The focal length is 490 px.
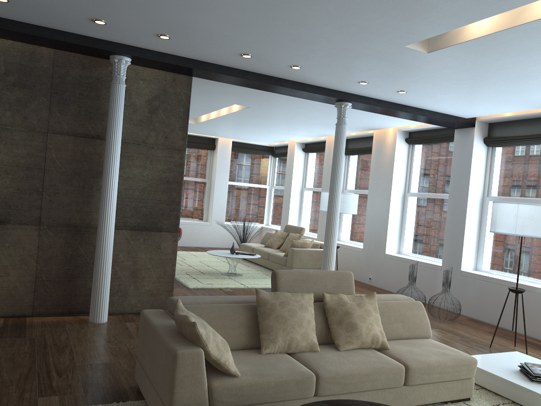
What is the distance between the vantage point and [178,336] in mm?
3125

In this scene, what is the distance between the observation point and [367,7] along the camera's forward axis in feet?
11.8

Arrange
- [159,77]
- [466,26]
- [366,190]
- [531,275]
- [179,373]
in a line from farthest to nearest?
[366,190] → [531,275] → [159,77] → [466,26] → [179,373]

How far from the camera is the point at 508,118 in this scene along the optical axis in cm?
715

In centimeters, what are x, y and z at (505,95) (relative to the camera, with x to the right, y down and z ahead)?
(281, -128, 583)

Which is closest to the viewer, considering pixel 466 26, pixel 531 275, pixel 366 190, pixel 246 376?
pixel 246 376

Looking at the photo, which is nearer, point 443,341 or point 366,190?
point 443,341

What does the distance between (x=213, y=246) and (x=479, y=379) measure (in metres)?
9.66

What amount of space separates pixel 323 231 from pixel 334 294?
7040 mm

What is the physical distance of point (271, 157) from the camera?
47.2 feet

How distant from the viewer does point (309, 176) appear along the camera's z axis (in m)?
12.5

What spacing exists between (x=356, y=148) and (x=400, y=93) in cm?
449

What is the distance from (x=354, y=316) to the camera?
3936 millimetres

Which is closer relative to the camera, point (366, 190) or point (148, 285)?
point (148, 285)

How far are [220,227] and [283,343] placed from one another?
9.93 m

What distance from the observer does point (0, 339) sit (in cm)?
450

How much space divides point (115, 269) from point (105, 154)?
53.0 inches

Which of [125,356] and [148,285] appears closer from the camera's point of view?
[125,356]

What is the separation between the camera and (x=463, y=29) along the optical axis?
13.7ft

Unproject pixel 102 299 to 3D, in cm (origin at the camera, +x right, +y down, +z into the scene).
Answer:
(-183, 104, 529)

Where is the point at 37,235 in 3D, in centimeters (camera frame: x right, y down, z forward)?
(-251, 35, 526)

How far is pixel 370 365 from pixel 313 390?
529 mm

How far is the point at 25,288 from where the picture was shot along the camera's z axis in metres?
5.24
